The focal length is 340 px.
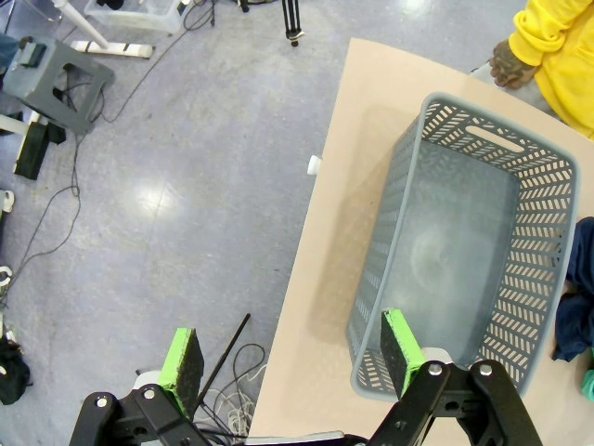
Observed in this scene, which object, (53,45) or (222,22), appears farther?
(222,22)

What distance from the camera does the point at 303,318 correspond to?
0.417 meters

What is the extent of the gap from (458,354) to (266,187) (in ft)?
3.303

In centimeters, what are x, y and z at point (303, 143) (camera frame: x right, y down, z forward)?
(3.5, -32.7, 129.9)

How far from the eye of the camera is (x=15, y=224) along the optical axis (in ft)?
4.329

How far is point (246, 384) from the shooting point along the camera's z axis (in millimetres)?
1297

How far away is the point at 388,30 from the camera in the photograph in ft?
4.254

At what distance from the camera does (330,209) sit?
41.7cm

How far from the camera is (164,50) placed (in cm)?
131.3

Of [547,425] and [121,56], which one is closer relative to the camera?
[547,425]

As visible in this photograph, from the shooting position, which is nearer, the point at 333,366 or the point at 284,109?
the point at 333,366

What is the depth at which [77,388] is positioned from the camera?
1.311m

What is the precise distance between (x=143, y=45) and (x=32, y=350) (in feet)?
5.457

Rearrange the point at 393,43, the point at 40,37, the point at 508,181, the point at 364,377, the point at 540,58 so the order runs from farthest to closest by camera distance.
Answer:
the point at 393,43
the point at 40,37
the point at 540,58
the point at 508,181
the point at 364,377

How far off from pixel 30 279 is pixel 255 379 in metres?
1.242

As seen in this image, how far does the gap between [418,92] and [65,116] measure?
135.9 cm

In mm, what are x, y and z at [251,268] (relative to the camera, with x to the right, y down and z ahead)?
(-168, 166, 1300)

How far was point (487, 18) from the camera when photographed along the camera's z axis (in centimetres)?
129.1

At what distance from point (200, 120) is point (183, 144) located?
123 millimetres

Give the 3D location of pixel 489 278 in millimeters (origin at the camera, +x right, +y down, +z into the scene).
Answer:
(271, 72, 412)

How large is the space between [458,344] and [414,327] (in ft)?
0.257

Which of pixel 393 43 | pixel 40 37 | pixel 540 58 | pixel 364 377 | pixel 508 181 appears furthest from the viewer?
pixel 393 43

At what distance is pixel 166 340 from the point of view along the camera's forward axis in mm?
1301
